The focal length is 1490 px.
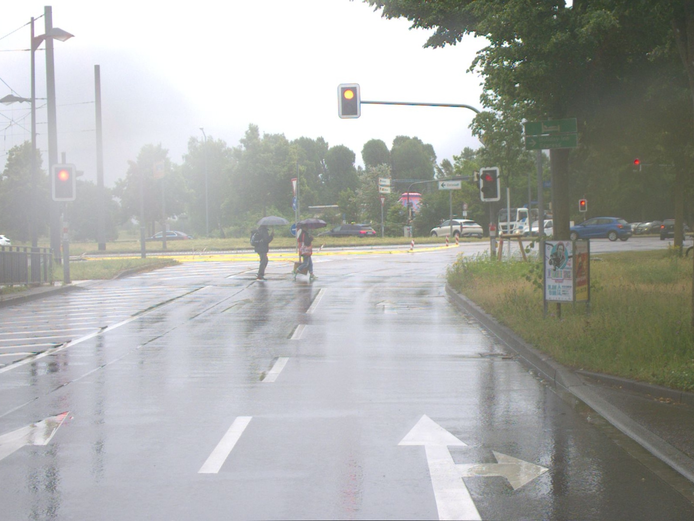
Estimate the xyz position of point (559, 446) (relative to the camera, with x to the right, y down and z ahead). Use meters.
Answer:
(3.05, 2.65, 21.34)

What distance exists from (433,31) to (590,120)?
202 inches

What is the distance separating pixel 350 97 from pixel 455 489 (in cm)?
3444

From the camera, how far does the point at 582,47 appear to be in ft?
74.2

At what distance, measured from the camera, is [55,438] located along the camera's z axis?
36.2 feet

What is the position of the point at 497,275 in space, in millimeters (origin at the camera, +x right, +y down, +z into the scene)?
(3204, 324, 31527)

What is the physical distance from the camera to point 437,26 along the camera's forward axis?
2515 cm

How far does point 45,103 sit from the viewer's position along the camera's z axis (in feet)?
133

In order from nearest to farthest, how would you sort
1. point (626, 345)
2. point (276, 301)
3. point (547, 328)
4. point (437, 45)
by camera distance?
1. point (626, 345)
2. point (547, 328)
3. point (437, 45)
4. point (276, 301)

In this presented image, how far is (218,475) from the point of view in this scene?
933cm

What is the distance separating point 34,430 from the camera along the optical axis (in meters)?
11.5

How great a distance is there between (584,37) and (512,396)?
21.7 m

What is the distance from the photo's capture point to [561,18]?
74.7 ft

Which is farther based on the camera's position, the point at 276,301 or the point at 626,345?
the point at 276,301

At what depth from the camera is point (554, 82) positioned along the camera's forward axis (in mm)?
22529

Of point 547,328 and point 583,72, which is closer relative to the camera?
point 547,328

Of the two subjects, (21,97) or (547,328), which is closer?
(547,328)

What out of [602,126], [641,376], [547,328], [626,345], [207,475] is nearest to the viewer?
[207,475]

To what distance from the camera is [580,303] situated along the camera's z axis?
21312 mm

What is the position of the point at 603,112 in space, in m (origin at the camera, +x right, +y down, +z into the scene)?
(4.01, -2.30, 23.16)

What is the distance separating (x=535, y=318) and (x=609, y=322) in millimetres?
3329

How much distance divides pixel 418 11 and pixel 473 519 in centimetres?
1775

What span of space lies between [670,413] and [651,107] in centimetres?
1173
